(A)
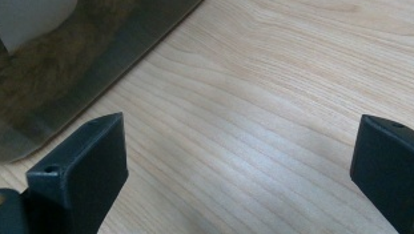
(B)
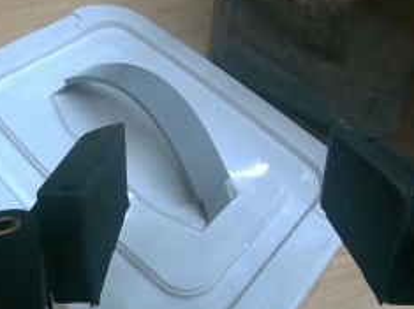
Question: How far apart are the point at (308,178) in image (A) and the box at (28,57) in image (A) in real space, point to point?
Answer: Approx. 13.5cm

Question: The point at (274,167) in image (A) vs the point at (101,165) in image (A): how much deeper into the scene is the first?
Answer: Approx. 5.7cm

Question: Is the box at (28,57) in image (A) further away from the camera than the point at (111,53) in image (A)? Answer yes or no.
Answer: No

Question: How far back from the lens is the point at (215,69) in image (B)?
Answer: Approx. 26.8cm

